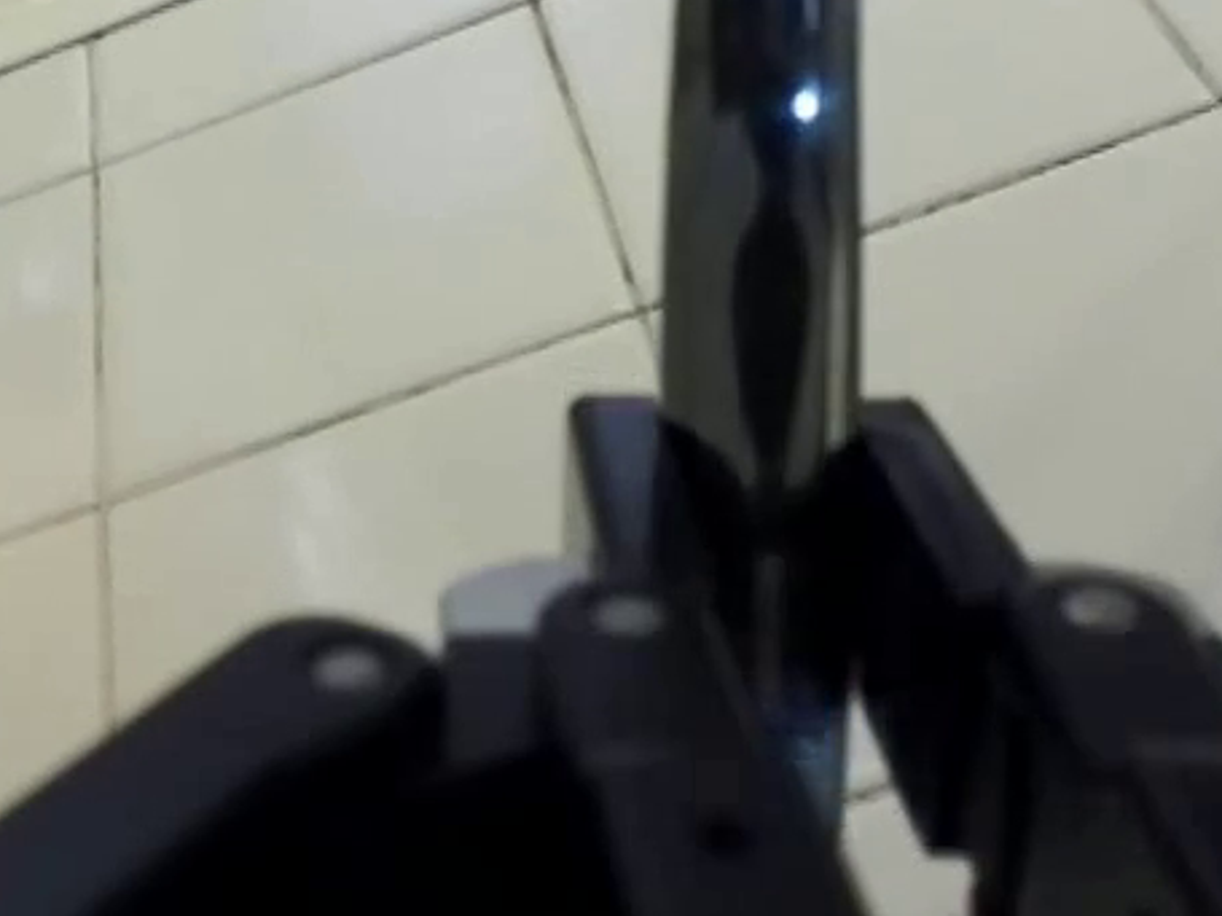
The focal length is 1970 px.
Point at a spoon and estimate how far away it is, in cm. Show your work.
Pixel: (761, 229)
Edges: (661, 382), (857, 385)
Span in pixels = √((857 − 661)² + (385 − 382)²) = 196 px
True span ≈ 1.6 cm
Distance = focal length × true span ÷ span in pixels = 1970 × 1.6 ÷ 196 = 16.1 cm
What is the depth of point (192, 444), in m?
0.392
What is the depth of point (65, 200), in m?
0.468
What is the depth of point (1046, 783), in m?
0.121
